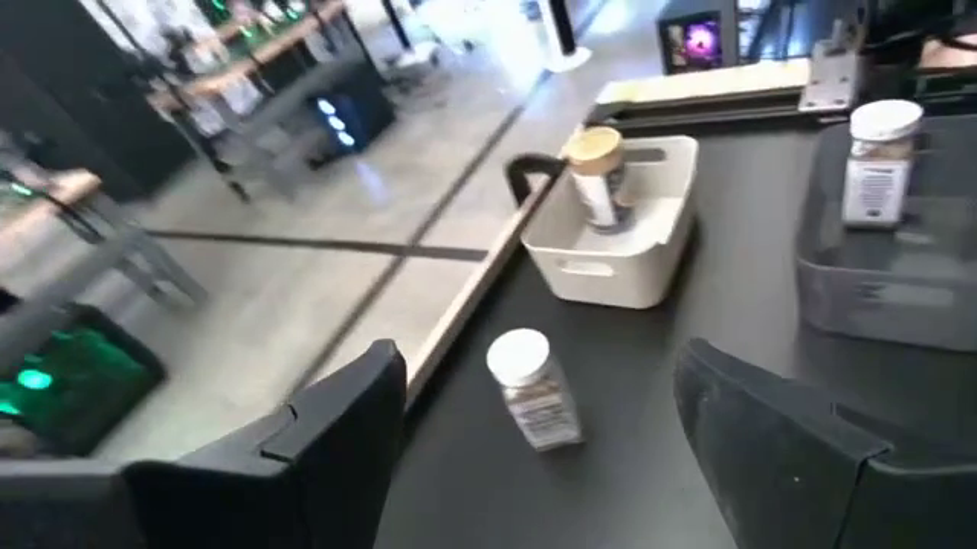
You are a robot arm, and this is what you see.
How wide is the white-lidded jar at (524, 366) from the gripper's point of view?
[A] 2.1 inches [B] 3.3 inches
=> A
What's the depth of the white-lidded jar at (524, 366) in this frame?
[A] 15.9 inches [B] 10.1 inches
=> A
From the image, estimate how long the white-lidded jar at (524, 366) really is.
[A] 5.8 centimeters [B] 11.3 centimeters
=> B
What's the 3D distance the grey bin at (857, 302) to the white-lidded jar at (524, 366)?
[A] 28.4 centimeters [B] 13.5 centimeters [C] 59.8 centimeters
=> A
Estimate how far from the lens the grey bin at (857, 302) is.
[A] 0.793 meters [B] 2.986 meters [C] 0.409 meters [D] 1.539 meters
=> C
